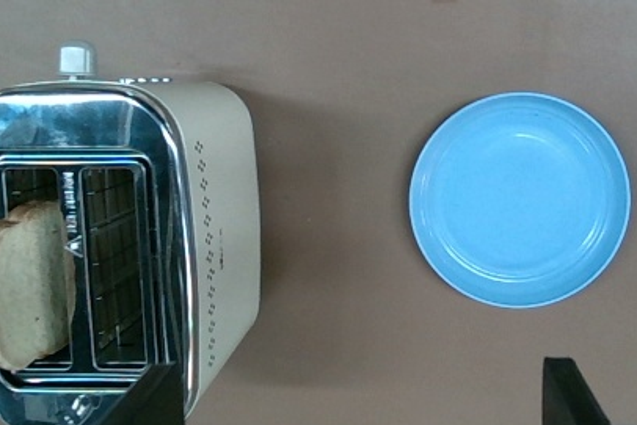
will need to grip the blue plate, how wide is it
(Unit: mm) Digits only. 198
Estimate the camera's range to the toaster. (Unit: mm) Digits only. 394
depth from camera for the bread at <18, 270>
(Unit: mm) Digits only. 386
